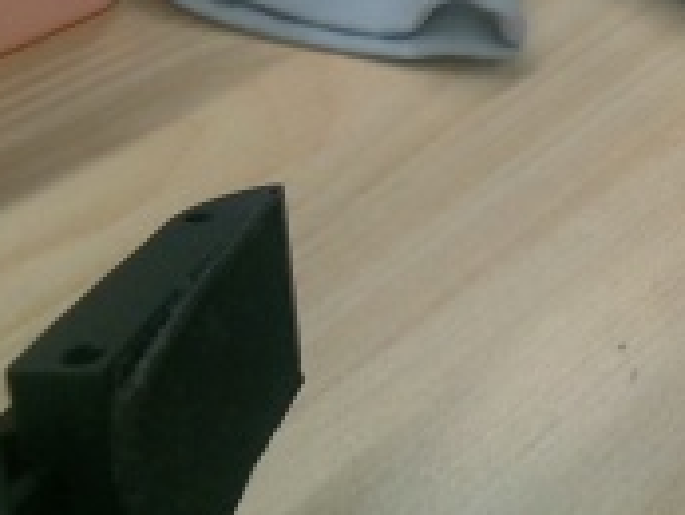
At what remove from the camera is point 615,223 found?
149mm

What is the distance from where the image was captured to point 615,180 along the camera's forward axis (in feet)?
0.506

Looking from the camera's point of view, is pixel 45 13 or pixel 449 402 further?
pixel 45 13

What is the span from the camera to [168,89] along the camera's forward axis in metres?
0.178

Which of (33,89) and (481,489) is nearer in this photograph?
(481,489)

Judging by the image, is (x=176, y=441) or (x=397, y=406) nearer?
(x=176, y=441)

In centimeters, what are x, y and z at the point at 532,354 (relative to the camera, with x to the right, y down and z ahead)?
(3.0, 1.6, 13.6)

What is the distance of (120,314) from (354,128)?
9.9 centimetres

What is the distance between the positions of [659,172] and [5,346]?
0.114 m

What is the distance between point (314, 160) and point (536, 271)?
0.047 meters

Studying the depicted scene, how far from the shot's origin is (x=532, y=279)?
144 millimetres

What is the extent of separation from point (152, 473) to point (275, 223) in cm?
3.0

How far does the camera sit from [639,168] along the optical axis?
0.510 ft

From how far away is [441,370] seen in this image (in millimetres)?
137

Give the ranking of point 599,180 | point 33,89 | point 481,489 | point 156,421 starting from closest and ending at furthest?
point 156,421
point 481,489
point 599,180
point 33,89

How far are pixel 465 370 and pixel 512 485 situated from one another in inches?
0.77

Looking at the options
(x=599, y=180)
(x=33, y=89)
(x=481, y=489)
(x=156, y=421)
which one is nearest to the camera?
(x=156, y=421)

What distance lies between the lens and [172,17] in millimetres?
190

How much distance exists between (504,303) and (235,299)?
6.7cm

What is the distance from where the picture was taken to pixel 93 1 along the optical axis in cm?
18.9

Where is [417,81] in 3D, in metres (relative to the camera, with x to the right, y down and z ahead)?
(0.015, -0.036, 0.173)

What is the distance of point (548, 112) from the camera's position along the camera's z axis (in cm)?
16.5

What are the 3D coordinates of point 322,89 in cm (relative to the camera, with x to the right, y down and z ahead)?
(-0.3, -3.4, 17.4)
